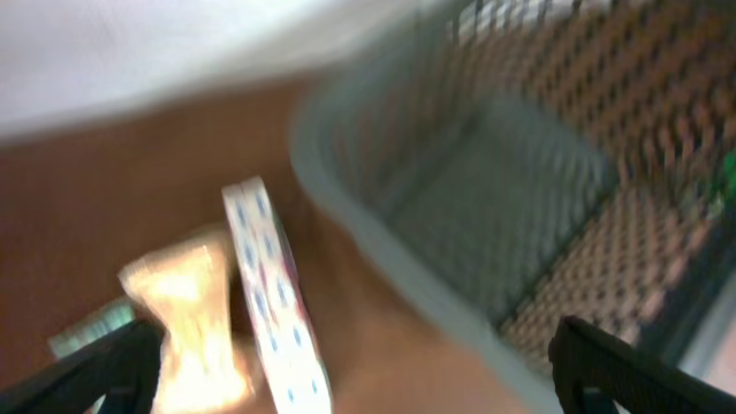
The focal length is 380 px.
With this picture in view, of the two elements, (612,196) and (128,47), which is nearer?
(128,47)

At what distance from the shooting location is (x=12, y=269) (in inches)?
19.30

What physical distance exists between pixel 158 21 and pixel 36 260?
0.354 meters

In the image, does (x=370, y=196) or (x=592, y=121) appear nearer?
(x=370, y=196)

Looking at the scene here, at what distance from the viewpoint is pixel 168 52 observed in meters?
0.524

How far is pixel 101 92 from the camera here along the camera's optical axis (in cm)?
55.1

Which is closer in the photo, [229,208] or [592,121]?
[229,208]

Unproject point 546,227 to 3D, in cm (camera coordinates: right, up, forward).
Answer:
(24.5, -2.8, 50.9)

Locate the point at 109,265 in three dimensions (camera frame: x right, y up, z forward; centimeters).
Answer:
(-34.3, -7.8, 49.6)

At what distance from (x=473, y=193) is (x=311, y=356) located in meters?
0.303

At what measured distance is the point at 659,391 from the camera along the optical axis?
65 millimetres

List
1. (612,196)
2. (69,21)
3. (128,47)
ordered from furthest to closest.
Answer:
(612,196) > (128,47) > (69,21)

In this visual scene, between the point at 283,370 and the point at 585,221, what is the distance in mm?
437

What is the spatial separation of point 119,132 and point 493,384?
0.642 m

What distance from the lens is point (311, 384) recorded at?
1.267 ft

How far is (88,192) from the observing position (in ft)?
1.751

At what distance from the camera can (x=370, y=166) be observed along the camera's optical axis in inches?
19.23

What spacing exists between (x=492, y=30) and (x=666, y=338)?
376mm

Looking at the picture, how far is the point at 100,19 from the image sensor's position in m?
0.453

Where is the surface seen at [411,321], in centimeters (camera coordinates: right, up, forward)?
(5.7, -14.7, 48.3)

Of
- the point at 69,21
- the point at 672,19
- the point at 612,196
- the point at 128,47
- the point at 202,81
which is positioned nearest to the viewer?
the point at 672,19

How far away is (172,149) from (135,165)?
2.22 inches

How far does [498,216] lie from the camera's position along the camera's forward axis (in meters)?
0.513
